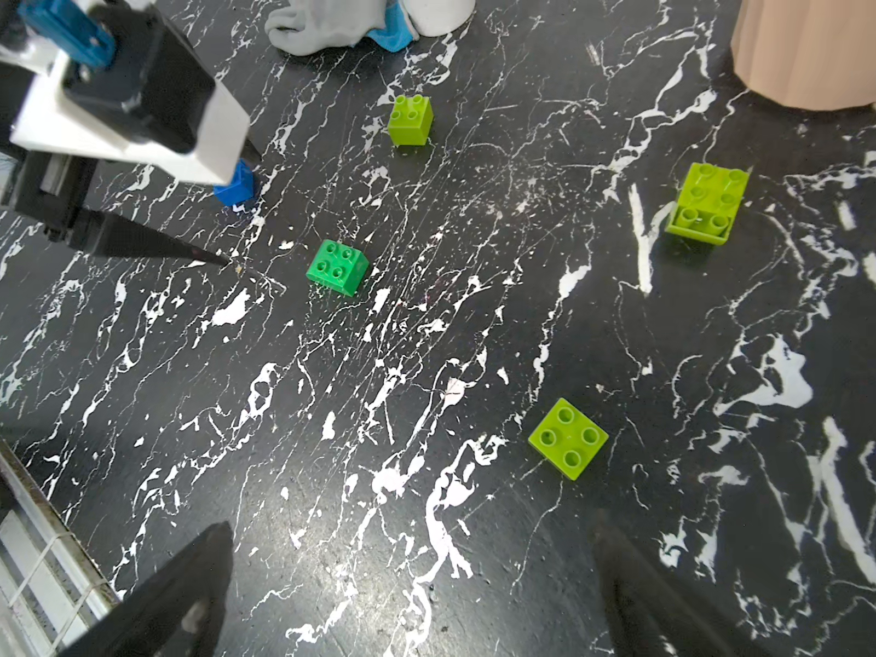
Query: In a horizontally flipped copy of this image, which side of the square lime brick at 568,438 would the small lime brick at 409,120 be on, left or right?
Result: right
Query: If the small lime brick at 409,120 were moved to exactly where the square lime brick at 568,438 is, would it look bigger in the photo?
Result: yes
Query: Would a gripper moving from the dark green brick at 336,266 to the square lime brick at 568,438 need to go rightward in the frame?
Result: yes
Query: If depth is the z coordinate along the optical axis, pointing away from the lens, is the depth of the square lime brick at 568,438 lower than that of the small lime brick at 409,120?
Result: yes
